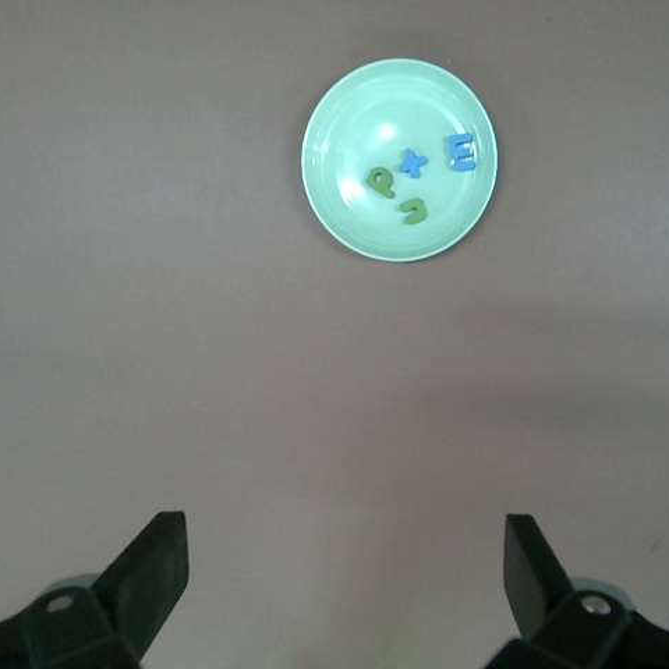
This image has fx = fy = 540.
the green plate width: 0.200m
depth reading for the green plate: 0.568m
